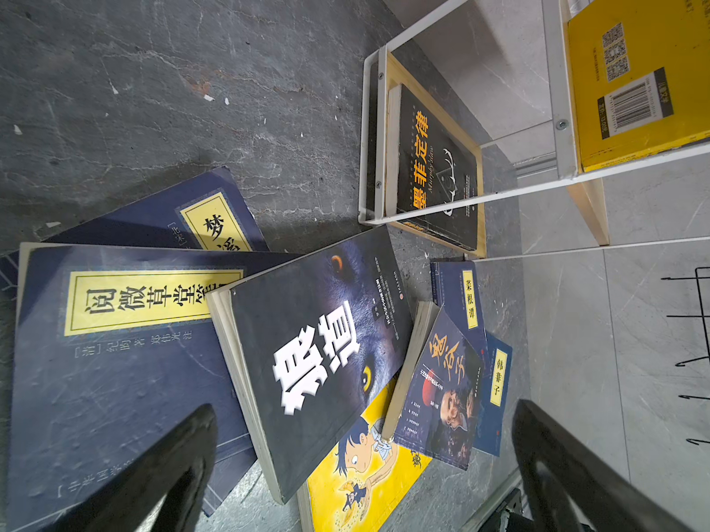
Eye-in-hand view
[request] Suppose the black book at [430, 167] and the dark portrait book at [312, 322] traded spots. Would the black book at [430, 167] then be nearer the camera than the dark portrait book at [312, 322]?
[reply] Yes
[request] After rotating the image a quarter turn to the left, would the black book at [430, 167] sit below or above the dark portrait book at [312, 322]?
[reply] Above
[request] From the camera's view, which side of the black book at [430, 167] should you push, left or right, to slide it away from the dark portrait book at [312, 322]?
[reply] Left
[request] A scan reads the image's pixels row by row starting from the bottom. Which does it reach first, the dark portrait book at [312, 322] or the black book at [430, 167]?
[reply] The dark portrait book
